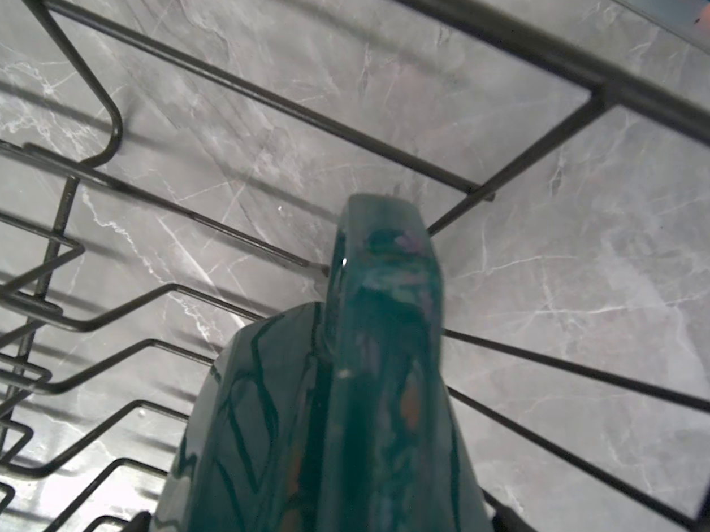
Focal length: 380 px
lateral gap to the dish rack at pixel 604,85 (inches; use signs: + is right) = +2.1
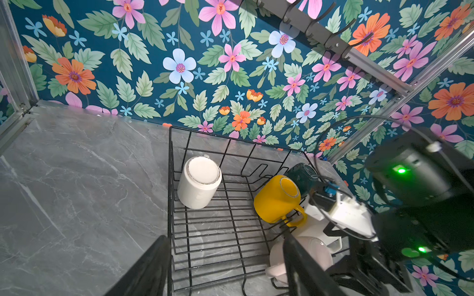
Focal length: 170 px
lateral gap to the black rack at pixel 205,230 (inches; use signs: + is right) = -2.1
